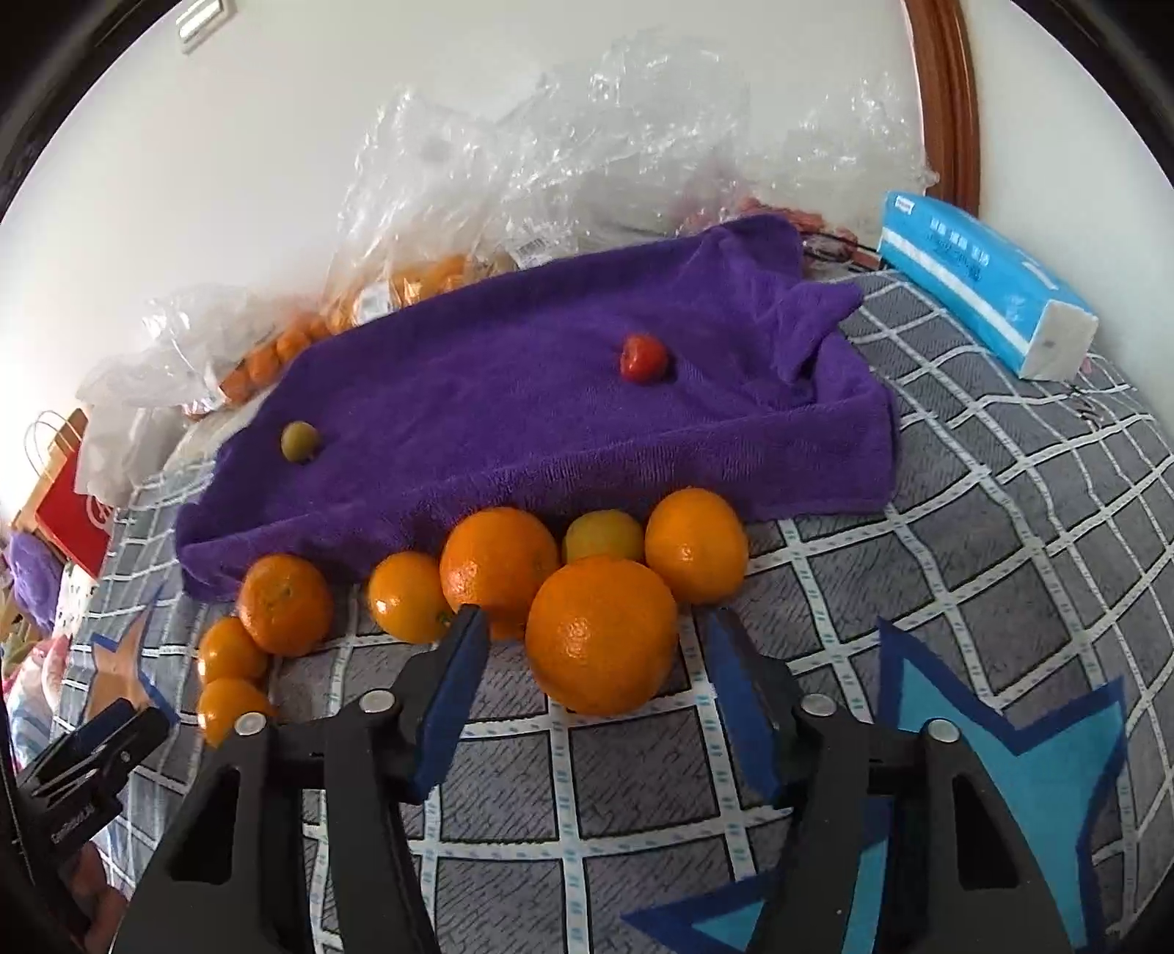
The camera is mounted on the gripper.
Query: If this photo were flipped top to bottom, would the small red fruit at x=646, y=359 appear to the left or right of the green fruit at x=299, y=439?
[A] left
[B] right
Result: [B]
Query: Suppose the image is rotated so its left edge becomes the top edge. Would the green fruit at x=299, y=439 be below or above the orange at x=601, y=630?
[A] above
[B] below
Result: [A]
